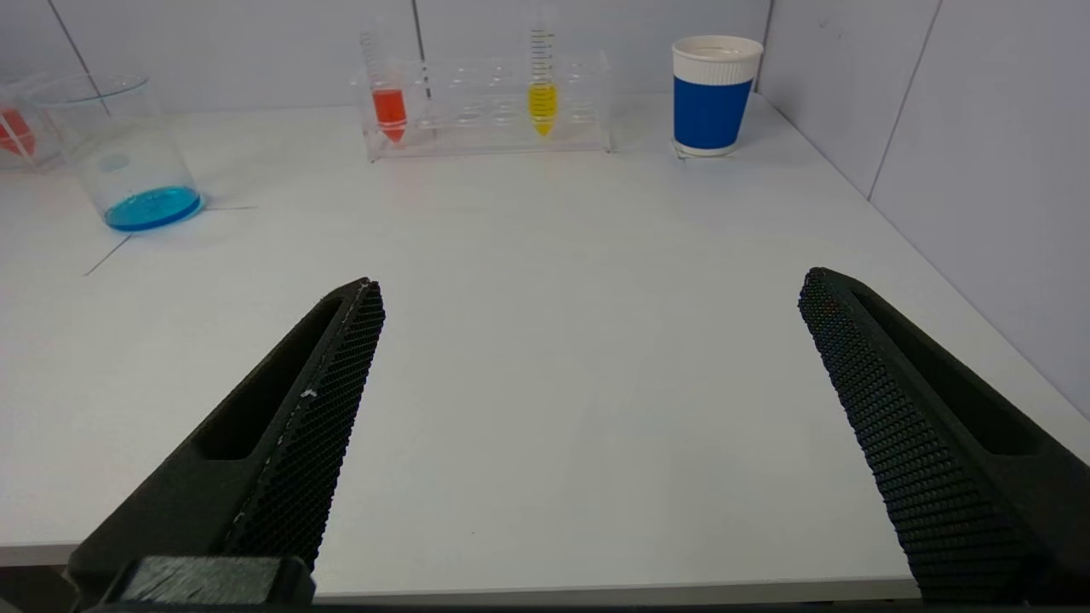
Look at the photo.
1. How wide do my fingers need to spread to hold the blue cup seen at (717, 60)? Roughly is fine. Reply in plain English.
Measured across, the blue cup seen at (717, 60) comes to 6 centimeters.
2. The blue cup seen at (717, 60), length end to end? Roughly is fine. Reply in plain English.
Measured end to end, the blue cup seen at (717, 60) is approximately 11 centimeters.
